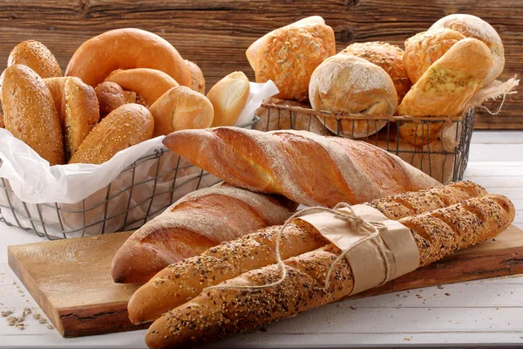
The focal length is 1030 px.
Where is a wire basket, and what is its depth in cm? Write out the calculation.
Pixel: (385, 134)
Edges: (258, 110), (467, 150)
Size in the image = √((467 − 258)² + (150 − 110)²) = 213 px
True size ≈ 31.8 cm
Depth = focal length × true size ÷ size in the image = 1030 × 31.8 ÷ 213 = 153.8 cm
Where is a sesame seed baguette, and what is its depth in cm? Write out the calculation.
Pixel: (313, 276)
Edges: (146, 341), (512, 208)
Size in the image = √((512 − 146)² + (341 − 208)²) = 389 px
True size ≈ 41.1 cm
Depth = focal length × true size ÷ size in the image = 1030 × 41.1 ÷ 389 = 108.8 cm
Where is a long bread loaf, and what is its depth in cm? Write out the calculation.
Pixel: (263, 252)
Edges: (130, 299), (470, 181)
Size in the image = √((470 − 130)² + (299 − 181)²) = 360 px
True size ≈ 38.8 cm
Depth = focal length × true size ÷ size in the image = 1030 × 38.8 ÷ 360 = 111.0 cm
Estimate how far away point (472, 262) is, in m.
1.224
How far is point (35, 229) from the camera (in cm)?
134.3
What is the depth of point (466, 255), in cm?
123.2
